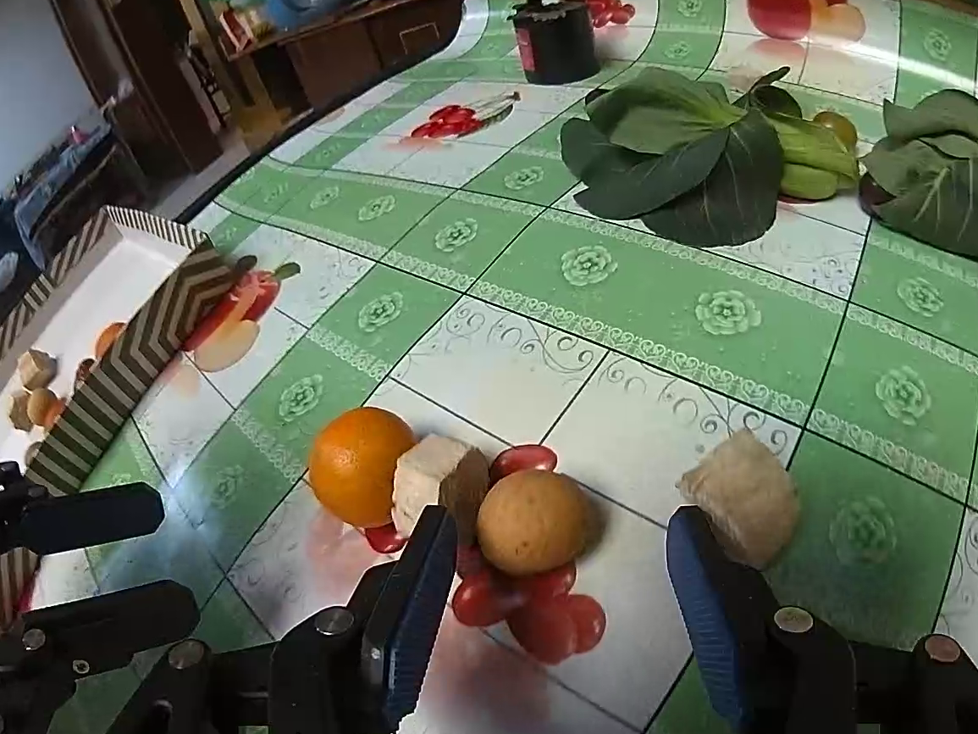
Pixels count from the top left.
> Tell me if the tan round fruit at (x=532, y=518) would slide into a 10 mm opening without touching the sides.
no
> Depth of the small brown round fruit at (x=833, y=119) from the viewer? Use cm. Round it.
about 21 cm
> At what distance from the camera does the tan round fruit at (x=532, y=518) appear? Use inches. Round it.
about 5 in
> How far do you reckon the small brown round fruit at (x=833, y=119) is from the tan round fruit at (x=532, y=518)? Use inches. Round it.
about 9 in
